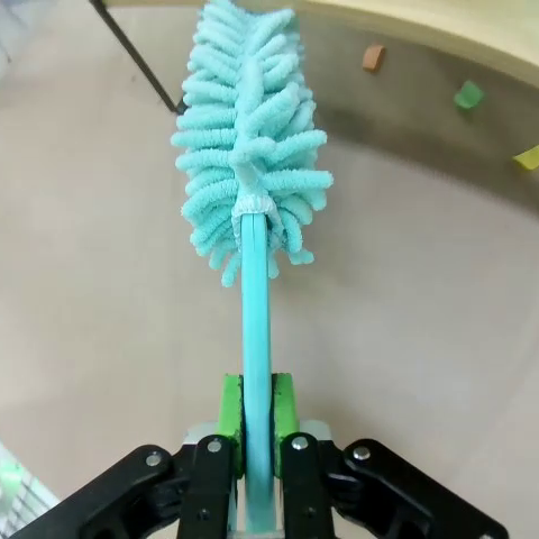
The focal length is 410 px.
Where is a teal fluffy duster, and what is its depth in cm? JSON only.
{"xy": [248, 134], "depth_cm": 14.4}
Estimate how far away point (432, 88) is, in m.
0.316
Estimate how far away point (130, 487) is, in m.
0.091
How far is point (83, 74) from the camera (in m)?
0.457
